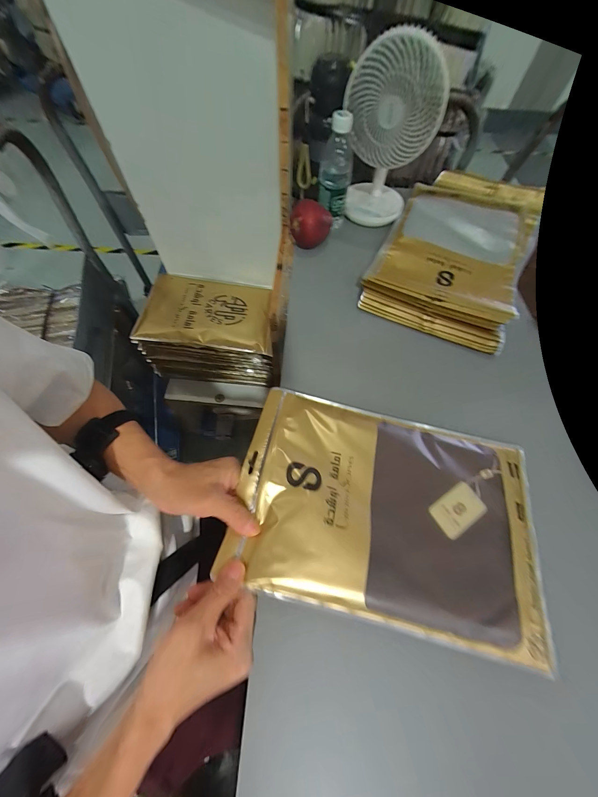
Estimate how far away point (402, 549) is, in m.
0.30
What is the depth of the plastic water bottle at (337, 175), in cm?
52.3
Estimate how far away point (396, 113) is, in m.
0.45
